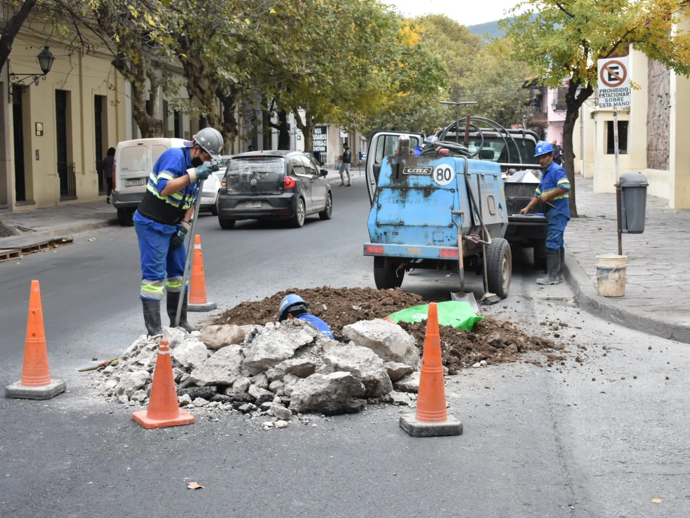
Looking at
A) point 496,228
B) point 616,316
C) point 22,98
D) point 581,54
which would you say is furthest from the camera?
point 22,98

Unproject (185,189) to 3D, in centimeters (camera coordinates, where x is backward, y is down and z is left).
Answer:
(-791, -61, 140)

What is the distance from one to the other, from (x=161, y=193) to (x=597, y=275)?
5.07 meters

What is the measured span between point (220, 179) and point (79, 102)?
7.12 metres

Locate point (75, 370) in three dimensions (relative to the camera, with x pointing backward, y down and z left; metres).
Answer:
(-7.14, 0.88, 2.14)

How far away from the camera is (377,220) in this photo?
10443mm

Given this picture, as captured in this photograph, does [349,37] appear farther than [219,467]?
Yes

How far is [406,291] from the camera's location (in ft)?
36.7

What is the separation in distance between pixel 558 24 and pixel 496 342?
45.8 ft

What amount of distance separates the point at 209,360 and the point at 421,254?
13.9 ft

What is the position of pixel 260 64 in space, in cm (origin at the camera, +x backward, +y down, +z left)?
(-2789, -600, 263)

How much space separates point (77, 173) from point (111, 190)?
8.18 ft

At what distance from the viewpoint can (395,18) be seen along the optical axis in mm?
41798

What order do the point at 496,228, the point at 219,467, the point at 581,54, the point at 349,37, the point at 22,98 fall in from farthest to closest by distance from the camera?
1. the point at 349,37
2. the point at 22,98
3. the point at 581,54
4. the point at 496,228
5. the point at 219,467

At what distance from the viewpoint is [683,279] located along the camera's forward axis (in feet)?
36.2

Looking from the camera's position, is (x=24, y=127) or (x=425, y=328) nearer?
(x=425, y=328)

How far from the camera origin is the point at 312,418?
19.1 ft

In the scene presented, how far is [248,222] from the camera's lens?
71.1ft

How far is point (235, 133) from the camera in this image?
2763cm

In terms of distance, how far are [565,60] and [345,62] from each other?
45.5 ft

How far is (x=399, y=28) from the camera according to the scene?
44.1m

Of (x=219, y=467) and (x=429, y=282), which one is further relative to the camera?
(x=429, y=282)

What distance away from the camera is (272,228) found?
65.3 ft
